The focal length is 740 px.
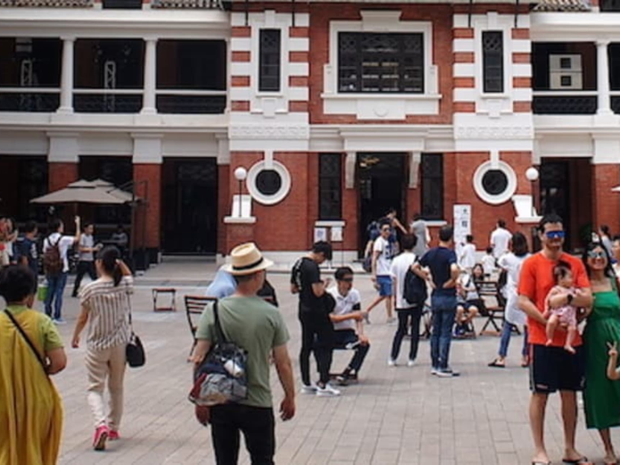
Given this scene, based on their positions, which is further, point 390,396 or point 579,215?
point 579,215

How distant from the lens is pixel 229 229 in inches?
899

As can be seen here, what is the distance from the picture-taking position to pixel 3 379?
455 centimetres

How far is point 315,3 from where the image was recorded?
23.4 m

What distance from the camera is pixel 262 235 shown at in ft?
75.9

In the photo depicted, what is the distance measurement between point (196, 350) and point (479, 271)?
32.8 feet

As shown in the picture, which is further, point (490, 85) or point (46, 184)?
point (46, 184)

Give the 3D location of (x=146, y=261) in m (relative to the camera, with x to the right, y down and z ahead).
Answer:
(-4.87, 0.87, 22.77)

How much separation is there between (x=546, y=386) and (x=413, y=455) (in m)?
1.22

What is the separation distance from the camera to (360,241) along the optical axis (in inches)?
951

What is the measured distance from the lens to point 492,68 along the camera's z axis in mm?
23049

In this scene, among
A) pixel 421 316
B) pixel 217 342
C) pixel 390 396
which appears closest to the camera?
pixel 217 342

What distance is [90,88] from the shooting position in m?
27.0

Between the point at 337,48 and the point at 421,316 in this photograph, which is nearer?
the point at 421,316

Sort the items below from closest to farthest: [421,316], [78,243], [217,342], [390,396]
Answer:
[217,342]
[390,396]
[421,316]
[78,243]

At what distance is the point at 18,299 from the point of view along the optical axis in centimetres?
468

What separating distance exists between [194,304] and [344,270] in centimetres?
448

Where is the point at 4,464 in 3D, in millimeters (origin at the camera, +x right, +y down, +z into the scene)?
(-1766, 1351, 4472)

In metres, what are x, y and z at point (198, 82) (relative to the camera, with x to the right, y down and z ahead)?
(-3.98, -5.45, 27.28)

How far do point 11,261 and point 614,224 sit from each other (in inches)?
715

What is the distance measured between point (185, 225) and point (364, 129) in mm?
9172

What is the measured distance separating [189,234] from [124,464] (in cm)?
2328

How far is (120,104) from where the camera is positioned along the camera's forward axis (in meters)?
25.8
